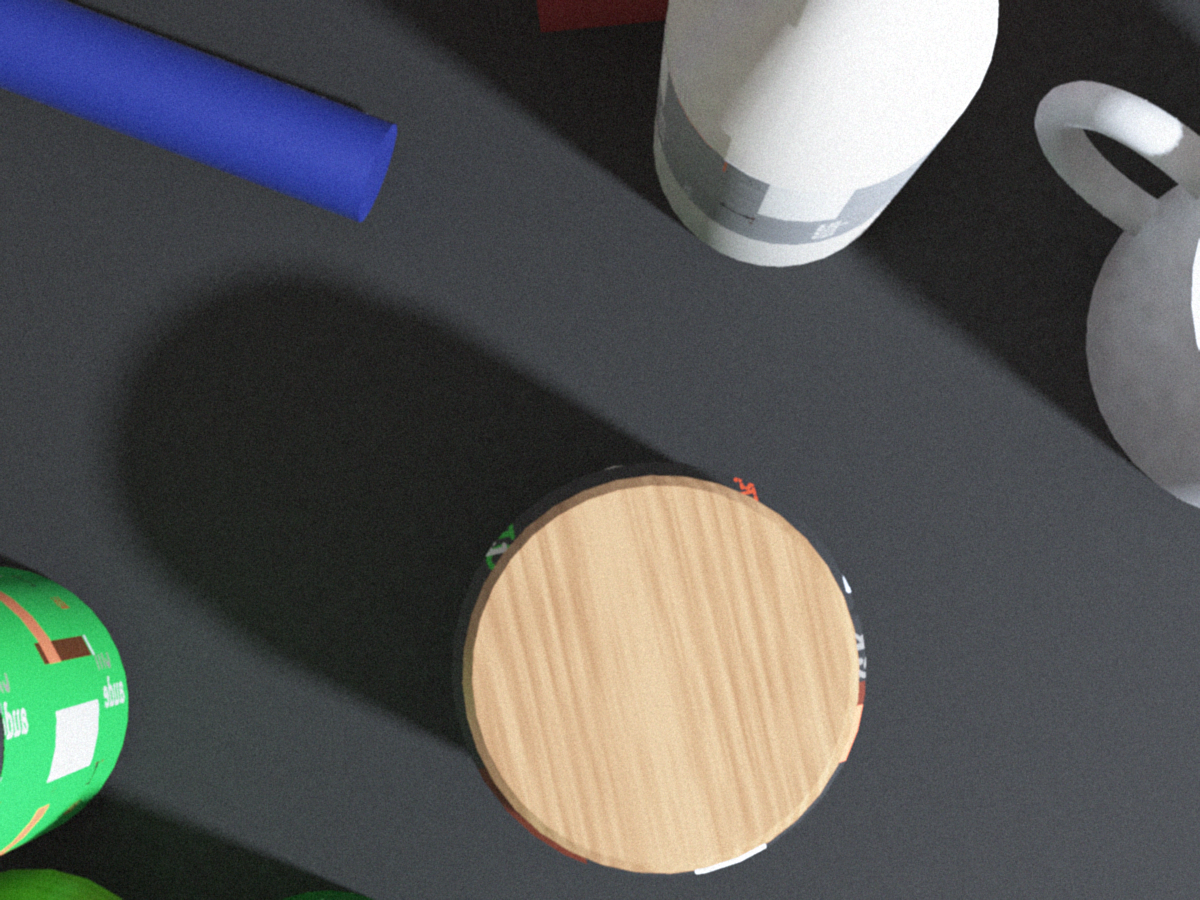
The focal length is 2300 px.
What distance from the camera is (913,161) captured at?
437 millimetres

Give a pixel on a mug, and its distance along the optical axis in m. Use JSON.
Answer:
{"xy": [1139, 276], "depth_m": 0.505}

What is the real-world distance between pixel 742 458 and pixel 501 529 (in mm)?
60

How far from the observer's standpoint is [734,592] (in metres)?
0.444

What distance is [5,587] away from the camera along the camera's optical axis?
501mm

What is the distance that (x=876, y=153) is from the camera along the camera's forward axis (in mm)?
414

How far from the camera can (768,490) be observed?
55.4 centimetres

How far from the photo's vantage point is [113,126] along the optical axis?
542 millimetres

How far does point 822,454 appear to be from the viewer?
0.554m

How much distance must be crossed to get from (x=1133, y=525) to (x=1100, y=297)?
0.183 feet

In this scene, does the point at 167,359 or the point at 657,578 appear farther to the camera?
the point at 167,359

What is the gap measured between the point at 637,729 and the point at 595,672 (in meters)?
0.014

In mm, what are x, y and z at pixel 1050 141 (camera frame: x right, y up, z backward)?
(100, 69, -512)

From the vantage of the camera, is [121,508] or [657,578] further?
[121,508]

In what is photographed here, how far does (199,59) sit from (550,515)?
16.3cm

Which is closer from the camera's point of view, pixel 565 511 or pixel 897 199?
pixel 565 511

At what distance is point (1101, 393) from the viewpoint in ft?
1.797

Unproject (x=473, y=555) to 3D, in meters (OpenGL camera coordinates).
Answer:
(-0.030, -0.025, -0.554)
